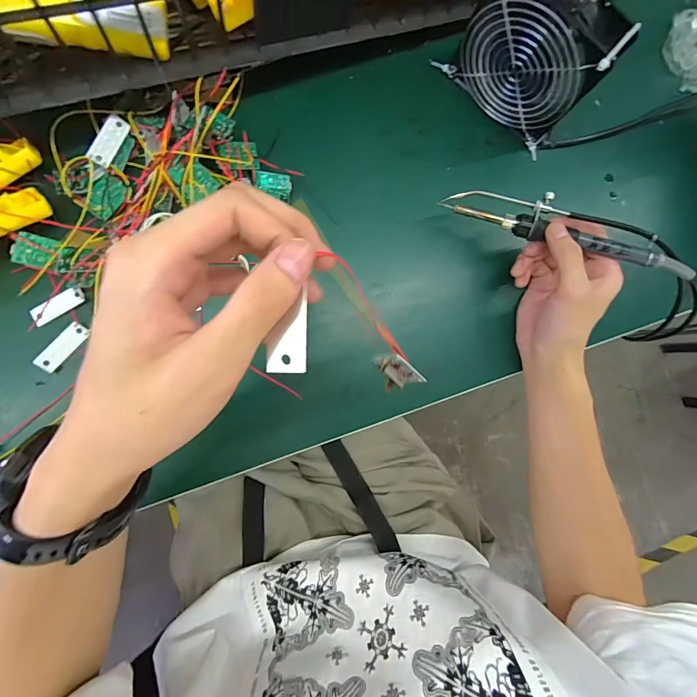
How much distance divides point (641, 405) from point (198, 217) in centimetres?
145.8

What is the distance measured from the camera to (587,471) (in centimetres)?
34.8

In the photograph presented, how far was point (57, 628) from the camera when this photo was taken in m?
0.23

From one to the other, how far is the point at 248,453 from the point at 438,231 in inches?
11.14

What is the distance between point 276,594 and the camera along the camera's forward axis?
382 mm

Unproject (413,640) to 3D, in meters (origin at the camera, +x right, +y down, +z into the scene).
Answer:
(0.052, 0.225, 0.313)

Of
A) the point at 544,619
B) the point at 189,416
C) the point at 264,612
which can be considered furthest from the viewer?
the point at 264,612

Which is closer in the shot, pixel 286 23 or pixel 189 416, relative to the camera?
pixel 189 416

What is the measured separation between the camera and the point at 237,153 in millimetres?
335

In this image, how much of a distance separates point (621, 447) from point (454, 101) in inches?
49.99

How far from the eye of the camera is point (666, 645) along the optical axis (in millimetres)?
280

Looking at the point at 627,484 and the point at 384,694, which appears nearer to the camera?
the point at 384,694

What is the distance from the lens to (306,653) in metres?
0.34

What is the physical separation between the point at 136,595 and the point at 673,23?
1.08 metres

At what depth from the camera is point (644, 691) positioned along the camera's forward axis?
258 millimetres

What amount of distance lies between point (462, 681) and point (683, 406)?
1.32 meters

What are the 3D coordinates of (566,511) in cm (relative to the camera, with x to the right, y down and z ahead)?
(20.4, 15.0, 35.9)

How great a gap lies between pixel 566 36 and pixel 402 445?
466 mm

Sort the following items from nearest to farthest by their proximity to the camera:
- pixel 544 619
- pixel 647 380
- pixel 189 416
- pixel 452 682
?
pixel 189 416, pixel 452 682, pixel 544 619, pixel 647 380

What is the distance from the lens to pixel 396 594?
0.34m

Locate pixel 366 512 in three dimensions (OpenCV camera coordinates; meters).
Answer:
(0.021, 0.180, 0.437)

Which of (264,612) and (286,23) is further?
(264,612)

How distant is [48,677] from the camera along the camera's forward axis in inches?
9.35
